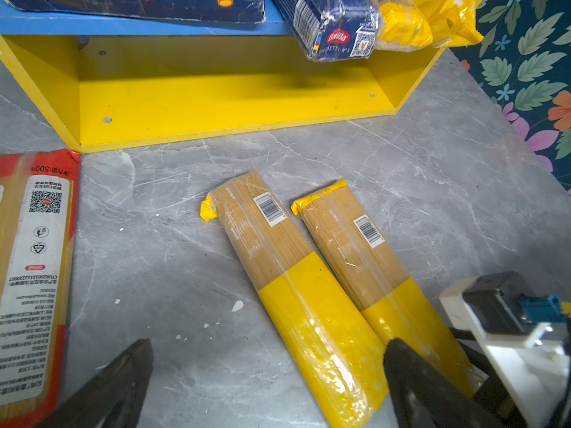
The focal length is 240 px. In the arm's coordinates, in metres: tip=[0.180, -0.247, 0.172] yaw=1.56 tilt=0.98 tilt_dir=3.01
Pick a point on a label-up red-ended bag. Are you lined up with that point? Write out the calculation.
Label-up red-ended bag: at (11, 282)
Spot straight below the gripper: (237, 356)
Error right in the picture: about -0.199 m
Error up in the picture: about 0.053 m
Picture right, in the arm's axes = (cos(yaw), sin(yaw)) = (cos(1.56), sin(1.56)) = (0.011, 1.000)
Picture up, in the arm's axes = (-sin(yaw), cos(yaw)) = (-1.000, 0.011)
Move = error right * picture right + error up * picture up = -0.199 * (0.011, 1.000) + 0.053 * (-1.000, 0.011) = (-0.055, -0.198) m
New position = tip + move = (0.180, -0.247) + (-0.055, -0.198) = (0.125, -0.445) m
Distance to move = sqrt((-0.055)^2 + (-0.198)^2) = 0.205 m
Lined up (within 0.02 m)? 0.205 >= 0.02, so no
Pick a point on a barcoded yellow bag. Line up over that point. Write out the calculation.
Barcoded yellow bag: at (298, 289)
Spot straight below the gripper: (237, 356)
Error right in the picture: about 0.051 m
Error up in the picture: about 0.054 m
Picture right, in the arm's axes = (cos(yaw), sin(yaw)) = (cos(1.56), sin(1.56)) = (0.011, 1.000)
Picture up, in the arm's axes = (-sin(yaw), cos(yaw)) = (-1.000, 0.011)
Move = error right * picture right + error up * picture up = 0.051 * (0.011, 1.000) + 0.054 * (-1.000, 0.011) = (-0.053, 0.052) m
New position = tip + move = (0.180, -0.247) + (-0.053, 0.052) = (0.127, -0.195) m
Distance to move = sqrt((-0.053)^2 + 0.052^2) = 0.074 m
Already lined up (within 0.02 m)? 0.074 >= 0.02, so no
